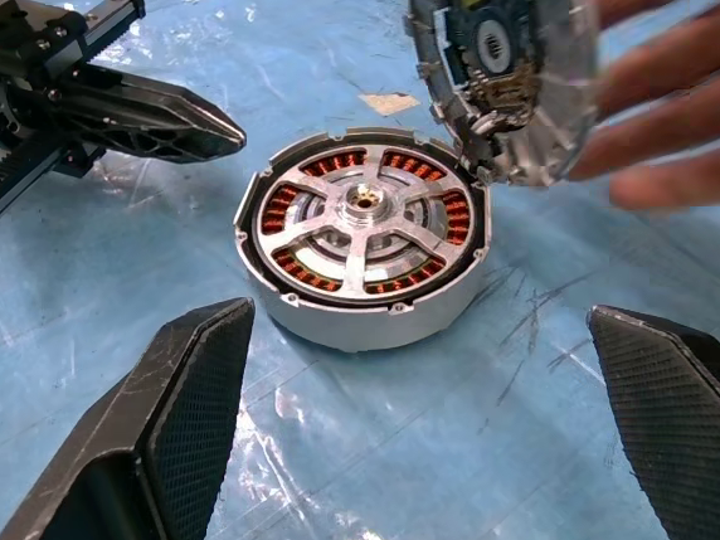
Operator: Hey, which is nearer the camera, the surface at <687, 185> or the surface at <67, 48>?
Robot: the surface at <687, 185>
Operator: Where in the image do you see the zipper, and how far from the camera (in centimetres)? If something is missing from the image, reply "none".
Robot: none
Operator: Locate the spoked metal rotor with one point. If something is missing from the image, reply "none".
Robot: <364, 228>
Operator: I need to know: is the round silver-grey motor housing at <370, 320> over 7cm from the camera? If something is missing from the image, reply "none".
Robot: yep
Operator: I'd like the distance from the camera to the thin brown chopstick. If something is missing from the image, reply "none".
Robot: none
